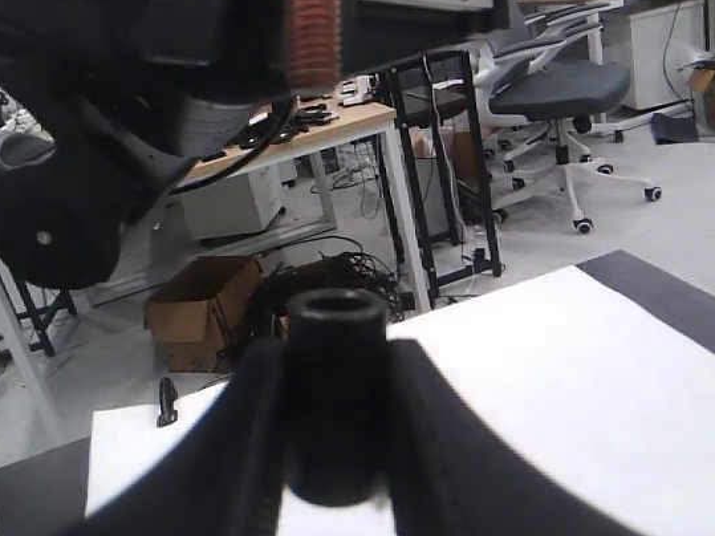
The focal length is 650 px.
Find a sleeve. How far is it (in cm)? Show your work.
Location: (337, 433)
Opposite edges: (336, 289), (336, 507)
Span in the image = 507 - 289 = 218 px
True span ≈ 3.5 cm
Depth = focal length * true span / span in the image = 650 * 3.5 / 218 = 10.4 cm
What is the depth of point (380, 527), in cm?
52.5
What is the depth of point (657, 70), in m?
3.416
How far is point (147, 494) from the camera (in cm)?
7.1
